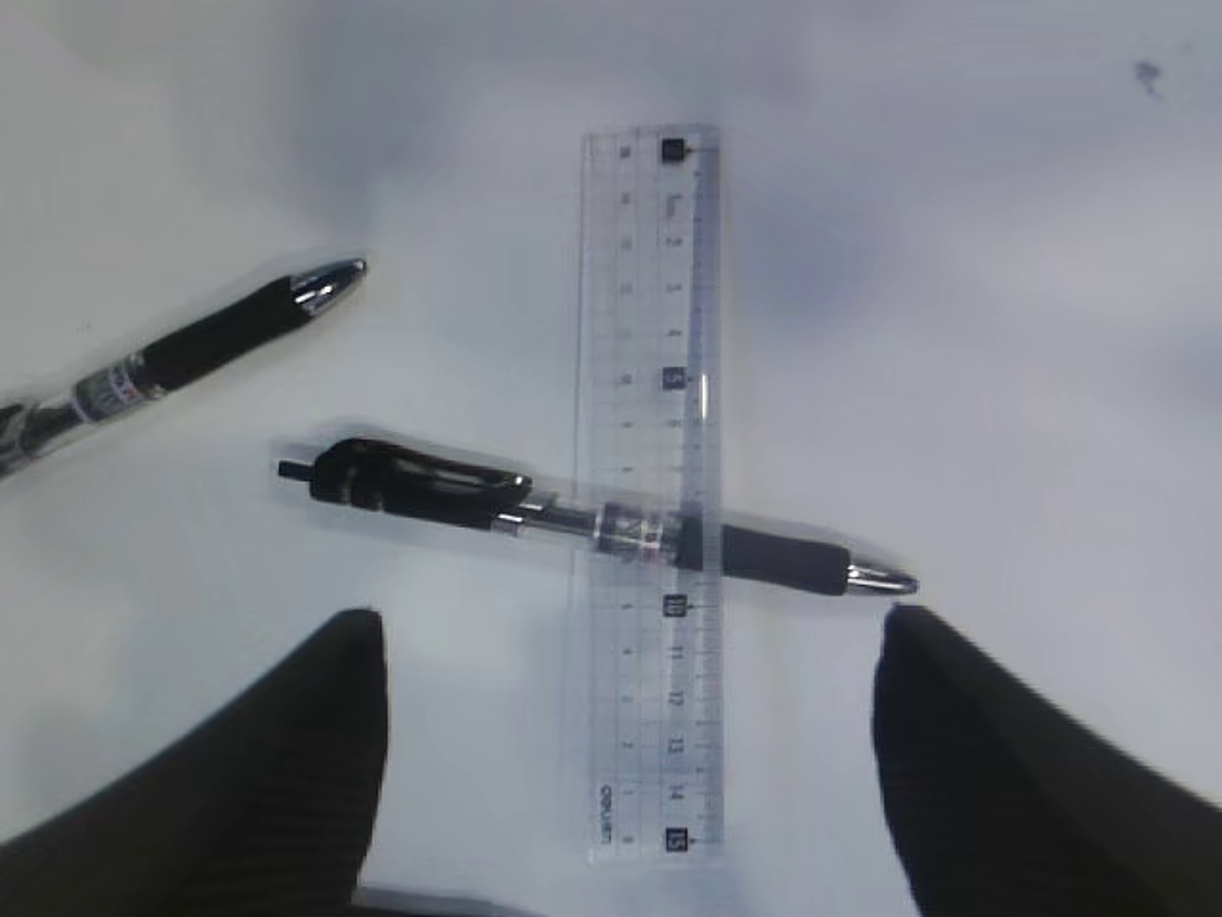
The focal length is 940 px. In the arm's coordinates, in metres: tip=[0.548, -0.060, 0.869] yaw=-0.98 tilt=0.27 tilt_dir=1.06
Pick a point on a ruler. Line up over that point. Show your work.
Ruler: pixel (646, 396)
Going straight down, the gripper lands at: (675, 512)
Error right in the image ≈ -0.007 m
Error up in the image ≈ 0.027 m
Image right, in the arm's axes = (cos(yaw), sin(yaw)) = (cos(-0.98), sin(-0.98)) = (0.557, -0.830)
Image up, in the arm's axes = (-sin(yaw), cos(yaw)) = (0.830, 0.557)
Move = error right × image right + error up × image up = -0.007 × (0.557, -0.830) + 0.027 × (0.830, 0.557) = (0.019, 0.021) m
Target = tip + move = (0.548, -0.060) + (0.019, 0.021) = (0.567, -0.039) m
Distance to move = √(0.019² + 0.021²) = 0.028 m
Lined up already (within 0.02 m)? 0.028 ≥ 0.02, so no
